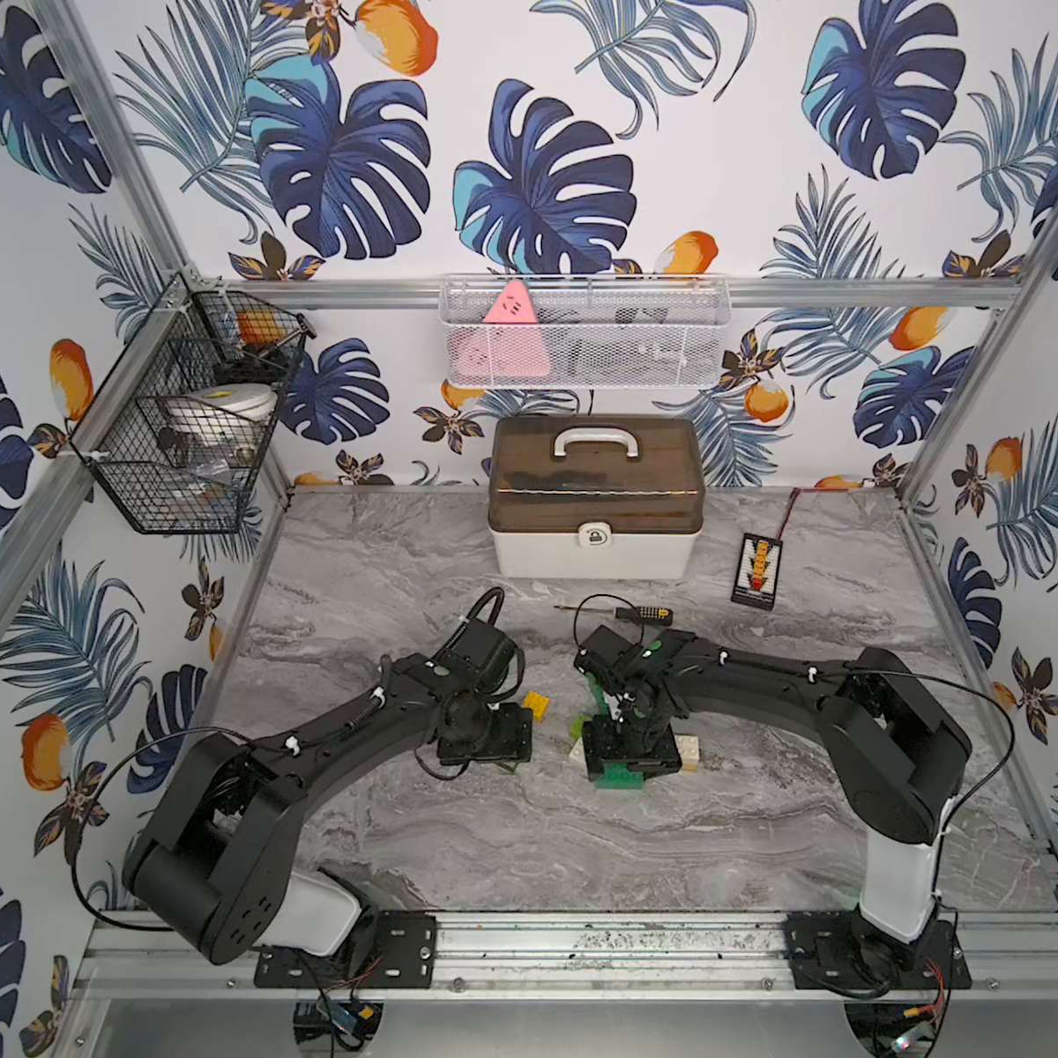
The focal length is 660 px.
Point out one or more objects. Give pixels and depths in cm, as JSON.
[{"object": "black handle screwdriver", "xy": [654, 615], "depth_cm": 102.5}, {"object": "white object in basket", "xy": [220, 407], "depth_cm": 81.0}, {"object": "brown lid storage box", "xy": [573, 497], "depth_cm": 95.3}, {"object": "black wire basket", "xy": [180, 425], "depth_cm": 82.0}, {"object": "black card with arrows", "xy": [756, 582], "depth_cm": 107.6}]
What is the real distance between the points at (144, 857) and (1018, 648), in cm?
110.4
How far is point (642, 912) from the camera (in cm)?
79.2
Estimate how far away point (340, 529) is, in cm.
117.8
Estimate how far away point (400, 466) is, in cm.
124.6
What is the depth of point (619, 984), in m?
0.750
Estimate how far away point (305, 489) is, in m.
1.261
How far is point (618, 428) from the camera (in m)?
1.019
